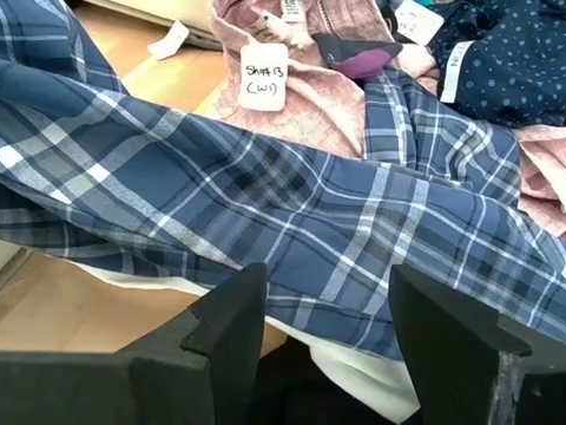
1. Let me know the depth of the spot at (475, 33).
Roughly 380 mm.
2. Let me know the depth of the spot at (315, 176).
Roughly 162 mm.
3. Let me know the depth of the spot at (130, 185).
Roughly 128 mm.
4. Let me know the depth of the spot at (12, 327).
Roughly 233 mm.
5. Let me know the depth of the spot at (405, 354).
Roughly 94 mm.
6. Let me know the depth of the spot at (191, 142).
Roughly 134 mm.
